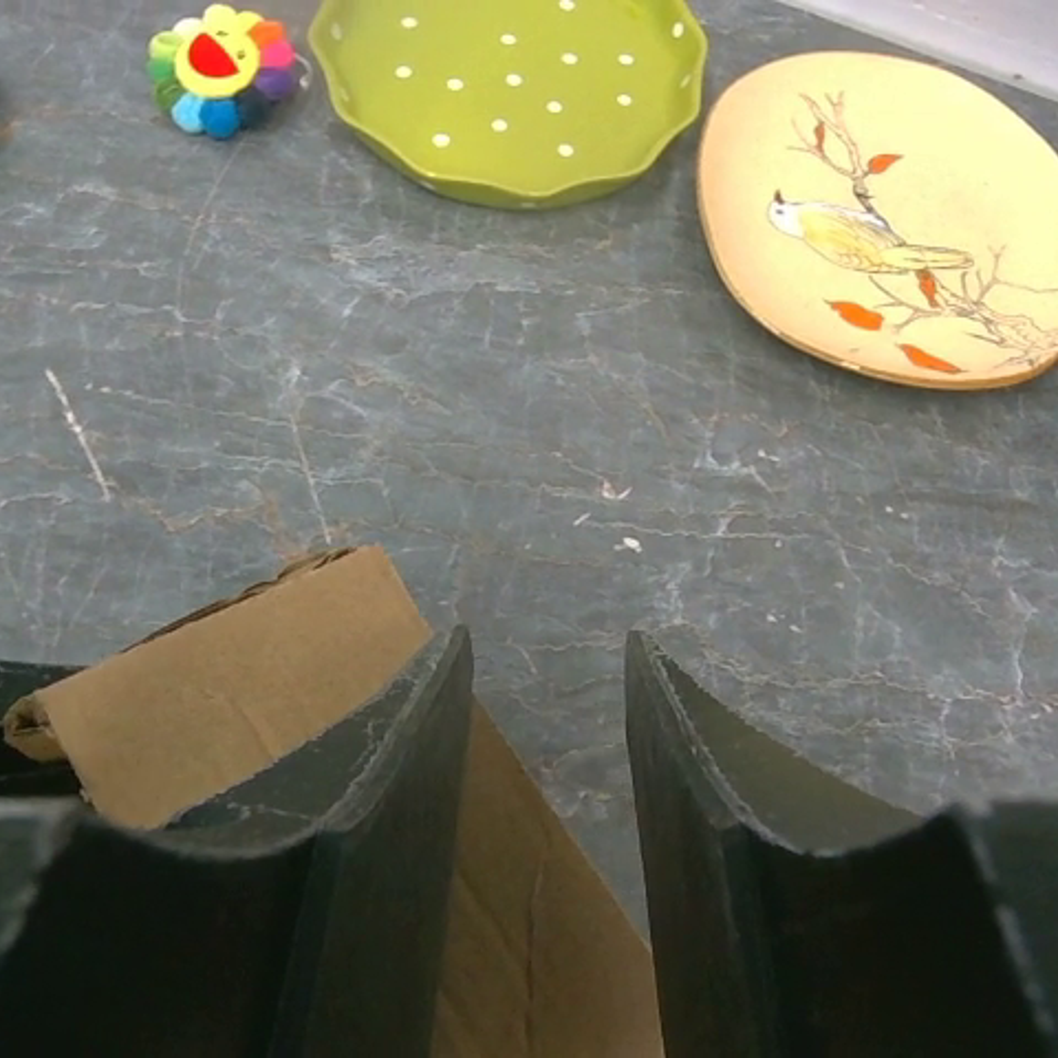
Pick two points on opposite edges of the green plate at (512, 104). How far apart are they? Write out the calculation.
Physical span ≈ 17.5 cm
Edge pixels: (333, 104), (699, 104)
Apparent span = 699 - 333 = 366 px
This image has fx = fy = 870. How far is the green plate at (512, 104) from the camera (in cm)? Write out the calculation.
Depth = focal length * physical span / apparent span = 870 * 17.5 / 366 = 41.6 cm
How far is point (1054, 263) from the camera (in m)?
0.41
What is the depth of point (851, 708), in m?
0.34
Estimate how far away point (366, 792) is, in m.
0.08
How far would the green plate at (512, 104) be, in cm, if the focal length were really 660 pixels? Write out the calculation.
Depth = focal length * physical span / apparent span = 660 * 17.5 / 366 = 31.6 cm
